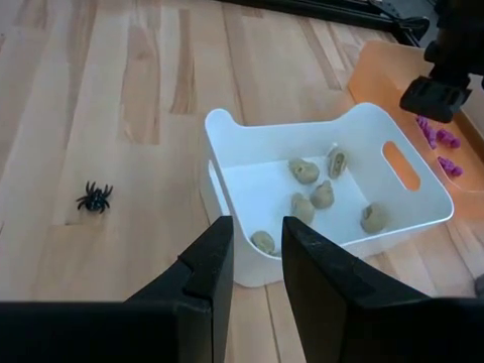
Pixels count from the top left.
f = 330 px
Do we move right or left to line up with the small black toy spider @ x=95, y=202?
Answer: Left
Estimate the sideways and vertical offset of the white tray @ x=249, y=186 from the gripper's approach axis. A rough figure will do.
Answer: 0.01 m to the right, 0.07 m down
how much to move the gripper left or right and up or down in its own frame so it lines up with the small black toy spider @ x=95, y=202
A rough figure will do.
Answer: 0.13 m to the left, 0.06 m down
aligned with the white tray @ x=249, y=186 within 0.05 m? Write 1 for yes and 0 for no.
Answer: 0
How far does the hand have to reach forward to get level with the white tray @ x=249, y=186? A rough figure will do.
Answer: About 0.21 m
